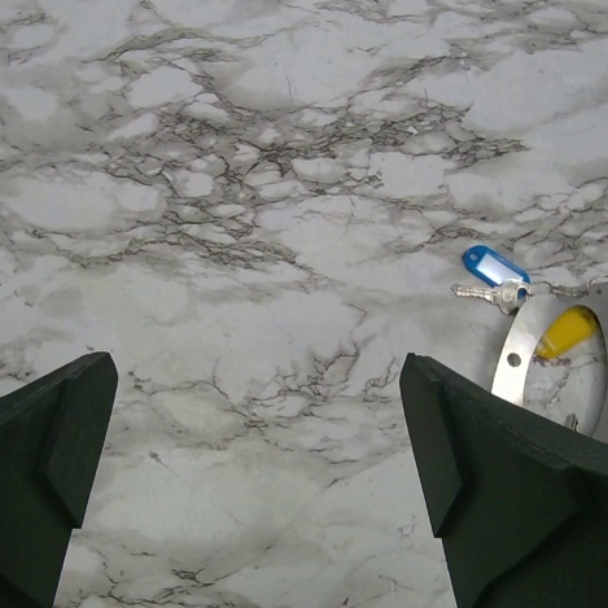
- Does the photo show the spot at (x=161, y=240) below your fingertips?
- no
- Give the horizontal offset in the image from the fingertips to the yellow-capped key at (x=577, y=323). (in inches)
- 8.1 in right
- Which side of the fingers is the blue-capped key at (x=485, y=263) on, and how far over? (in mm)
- 150 mm right
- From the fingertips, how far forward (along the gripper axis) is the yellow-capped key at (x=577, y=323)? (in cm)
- 12.6 cm
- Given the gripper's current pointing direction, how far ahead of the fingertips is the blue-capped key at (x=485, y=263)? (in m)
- 0.167 m
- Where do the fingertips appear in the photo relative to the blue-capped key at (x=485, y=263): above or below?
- below
